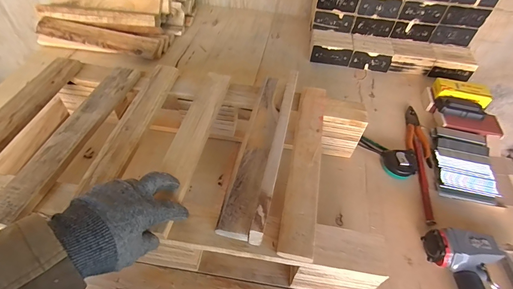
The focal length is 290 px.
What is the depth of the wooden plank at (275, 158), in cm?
48.9
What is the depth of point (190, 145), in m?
0.486
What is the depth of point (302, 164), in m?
0.487
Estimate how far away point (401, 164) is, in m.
0.628
